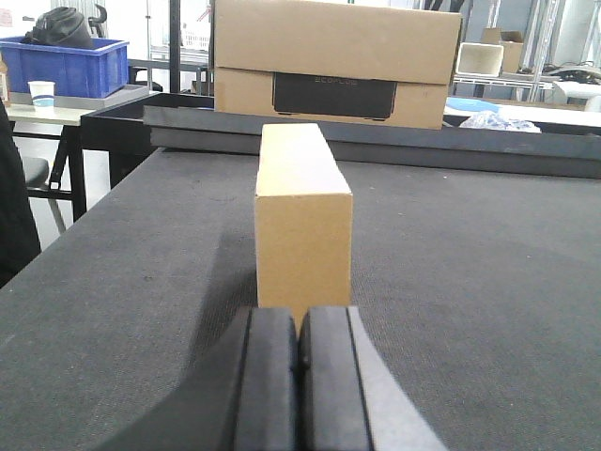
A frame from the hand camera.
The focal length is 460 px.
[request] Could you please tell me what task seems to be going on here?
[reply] Picking up a box
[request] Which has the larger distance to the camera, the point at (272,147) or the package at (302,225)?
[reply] The point at (272,147)
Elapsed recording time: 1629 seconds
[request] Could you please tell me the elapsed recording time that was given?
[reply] 1629 seconds
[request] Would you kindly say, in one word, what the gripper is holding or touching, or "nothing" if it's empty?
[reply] Box
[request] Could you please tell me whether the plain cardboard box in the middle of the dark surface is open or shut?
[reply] The cardboard box is shut.
